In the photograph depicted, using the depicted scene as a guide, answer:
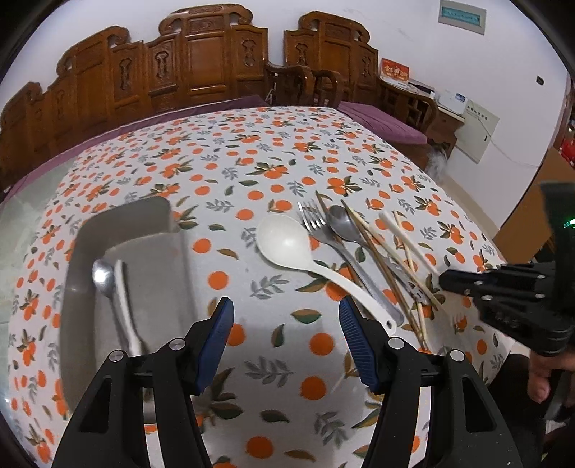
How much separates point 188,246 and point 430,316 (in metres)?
0.282

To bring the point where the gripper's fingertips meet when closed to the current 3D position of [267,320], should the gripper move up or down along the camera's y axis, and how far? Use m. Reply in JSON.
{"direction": "down", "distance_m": 0.032}

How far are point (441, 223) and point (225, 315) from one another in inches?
14.17

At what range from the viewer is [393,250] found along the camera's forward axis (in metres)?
0.254

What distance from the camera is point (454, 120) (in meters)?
1.070

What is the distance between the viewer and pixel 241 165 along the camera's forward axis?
13.58 inches

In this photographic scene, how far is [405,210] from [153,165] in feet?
1.468

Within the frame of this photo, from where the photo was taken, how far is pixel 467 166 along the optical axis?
120.5 cm

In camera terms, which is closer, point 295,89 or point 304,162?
point 304,162

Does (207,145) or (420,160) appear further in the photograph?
(420,160)

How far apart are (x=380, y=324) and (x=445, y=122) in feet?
5.612

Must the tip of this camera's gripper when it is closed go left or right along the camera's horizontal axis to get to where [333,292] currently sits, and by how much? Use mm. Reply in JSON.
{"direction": "right", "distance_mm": 46}

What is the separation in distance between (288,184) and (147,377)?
29.9cm

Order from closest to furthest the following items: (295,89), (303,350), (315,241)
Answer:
(303,350) < (315,241) < (295,89)

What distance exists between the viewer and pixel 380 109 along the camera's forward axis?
1.240 meters

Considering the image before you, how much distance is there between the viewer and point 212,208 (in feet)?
0.895

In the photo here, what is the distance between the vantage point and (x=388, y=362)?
0.223ft

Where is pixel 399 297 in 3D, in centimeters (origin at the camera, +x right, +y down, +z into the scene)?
(12.0, 5.7, 21.0)

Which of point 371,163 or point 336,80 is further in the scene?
point 336,80

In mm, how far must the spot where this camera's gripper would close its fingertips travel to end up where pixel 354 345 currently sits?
51

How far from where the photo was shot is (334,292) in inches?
8.34

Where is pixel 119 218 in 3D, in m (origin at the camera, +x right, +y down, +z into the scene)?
(-0.189, -0.029, 0.197)

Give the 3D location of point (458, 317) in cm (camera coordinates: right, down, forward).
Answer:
(20.5, 8.7, 19.6)

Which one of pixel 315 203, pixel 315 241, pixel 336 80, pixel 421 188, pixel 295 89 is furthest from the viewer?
pixel 295 89

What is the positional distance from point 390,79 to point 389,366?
72.33 inches

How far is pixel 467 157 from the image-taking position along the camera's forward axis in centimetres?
117.3

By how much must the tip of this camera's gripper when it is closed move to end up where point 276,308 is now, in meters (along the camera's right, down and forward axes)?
(-0.010, 0.023, 0.065)
